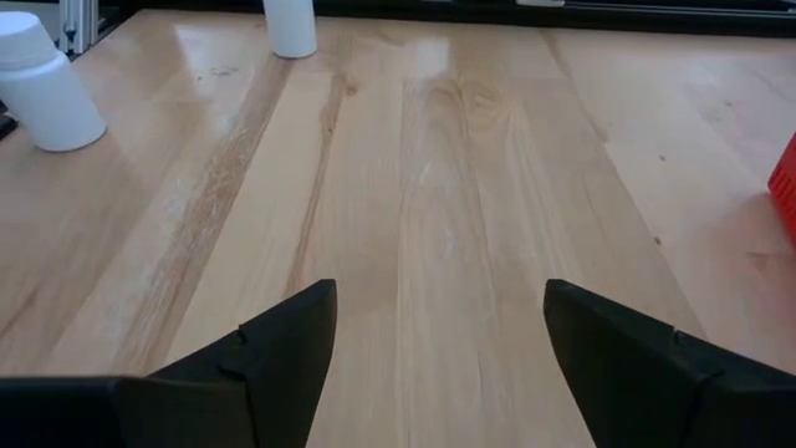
Expressed in the hand's own frame, the displacement to the cap @ (29,49) is 21.2 cm to the left, 7.0 cm up and 14.0 cm forward.
The lateral correction needed for the bottle @ (289,37) is to the left.
In tool coordinates, the vertical delta from the gripper's pointing axis to the bottle @ (289,37) is 8.7 cm up.
The photo places the bottle @ (289,37) at a depth of 33.8 cm.
